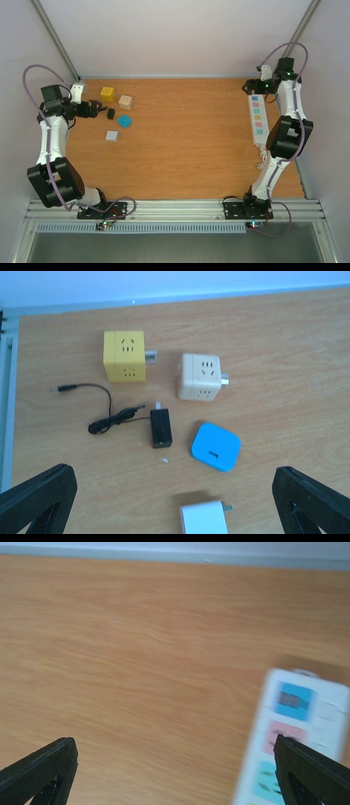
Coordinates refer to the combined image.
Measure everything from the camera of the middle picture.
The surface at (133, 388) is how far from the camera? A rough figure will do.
It's about 35cm away.
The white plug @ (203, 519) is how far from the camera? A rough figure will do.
It's about 25cm away.
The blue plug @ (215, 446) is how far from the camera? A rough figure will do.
It's about 31cm away.
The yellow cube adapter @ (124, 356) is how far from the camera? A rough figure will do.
It's about 30cm away.
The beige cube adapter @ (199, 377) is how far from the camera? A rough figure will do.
It's about 30cm away.
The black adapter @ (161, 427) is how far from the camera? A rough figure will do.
It's about 29cm away.
